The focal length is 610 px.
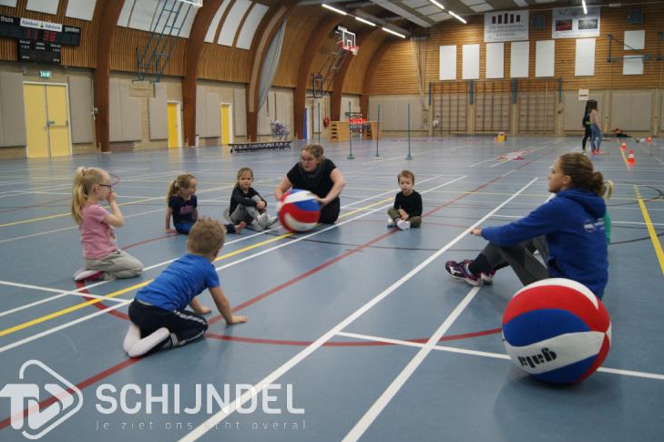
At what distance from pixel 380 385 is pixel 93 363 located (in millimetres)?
1826

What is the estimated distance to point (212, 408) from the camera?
326cm

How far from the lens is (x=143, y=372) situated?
3.74 meters

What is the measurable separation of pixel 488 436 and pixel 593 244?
5.75 ft

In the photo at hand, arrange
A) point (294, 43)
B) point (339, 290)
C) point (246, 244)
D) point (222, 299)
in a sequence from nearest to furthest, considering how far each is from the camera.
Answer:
point (222, 299) < point (339, 290) < point (246, 244) < point (294, 43)

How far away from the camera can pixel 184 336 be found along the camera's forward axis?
4.16 meters

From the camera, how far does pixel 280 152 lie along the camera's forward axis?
29.0 m

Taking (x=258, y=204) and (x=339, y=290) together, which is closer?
(x=339, y=290)

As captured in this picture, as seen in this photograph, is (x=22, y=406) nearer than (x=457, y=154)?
Yes

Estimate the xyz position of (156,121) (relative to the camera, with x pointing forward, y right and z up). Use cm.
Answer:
(3292, -945, 534)

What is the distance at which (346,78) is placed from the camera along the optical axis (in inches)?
1933

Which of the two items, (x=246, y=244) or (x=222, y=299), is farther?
(x=246, y=244)

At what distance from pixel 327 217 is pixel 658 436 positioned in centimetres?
623

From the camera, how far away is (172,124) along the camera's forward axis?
115 feet

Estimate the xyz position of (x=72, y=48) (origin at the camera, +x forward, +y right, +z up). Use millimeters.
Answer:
(27189, -11533, 7649)

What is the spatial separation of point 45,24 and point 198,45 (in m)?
8.97

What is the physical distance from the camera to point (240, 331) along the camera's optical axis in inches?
175

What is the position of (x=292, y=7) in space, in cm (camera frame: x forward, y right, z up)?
(3670, -235, 1281)

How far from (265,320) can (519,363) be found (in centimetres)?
196

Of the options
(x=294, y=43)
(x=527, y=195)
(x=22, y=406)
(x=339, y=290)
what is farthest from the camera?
(x=294, y=43)

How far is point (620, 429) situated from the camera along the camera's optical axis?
2.99 m

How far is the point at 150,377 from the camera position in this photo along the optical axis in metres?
3.66

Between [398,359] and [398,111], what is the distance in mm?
50106
